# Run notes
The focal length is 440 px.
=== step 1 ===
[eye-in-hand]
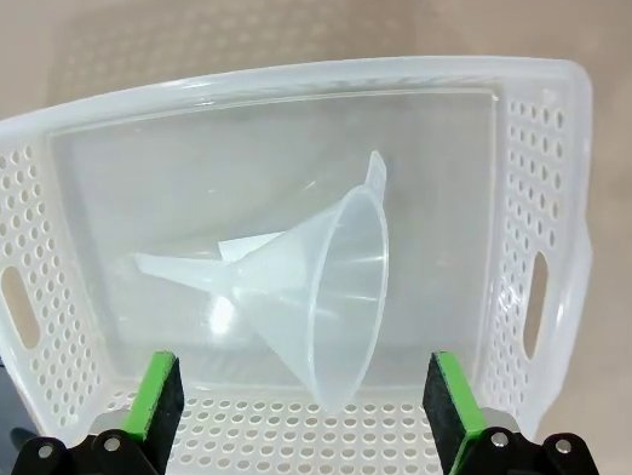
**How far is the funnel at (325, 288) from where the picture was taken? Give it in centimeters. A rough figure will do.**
~25 cm

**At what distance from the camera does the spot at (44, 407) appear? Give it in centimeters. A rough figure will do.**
~22 cm

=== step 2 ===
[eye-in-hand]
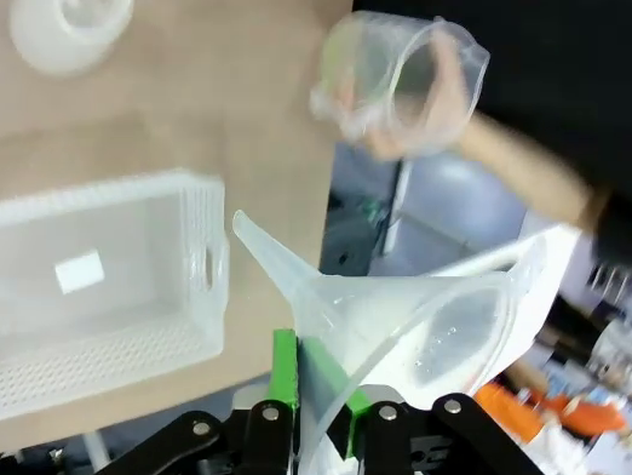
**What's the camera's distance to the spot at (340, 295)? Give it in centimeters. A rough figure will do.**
~15 cm

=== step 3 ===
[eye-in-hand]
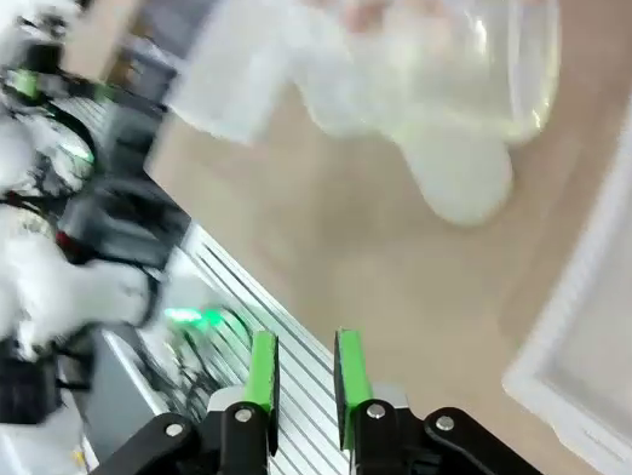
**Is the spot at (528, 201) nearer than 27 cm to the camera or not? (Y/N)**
N

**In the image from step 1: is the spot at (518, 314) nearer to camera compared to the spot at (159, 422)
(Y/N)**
N

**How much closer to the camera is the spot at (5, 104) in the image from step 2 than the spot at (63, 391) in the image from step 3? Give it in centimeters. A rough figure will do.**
208 cm

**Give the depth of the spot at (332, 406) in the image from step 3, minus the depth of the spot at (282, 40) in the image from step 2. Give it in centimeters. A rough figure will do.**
21 cm

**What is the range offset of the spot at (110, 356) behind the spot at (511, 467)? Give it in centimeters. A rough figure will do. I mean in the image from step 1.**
~21 cm

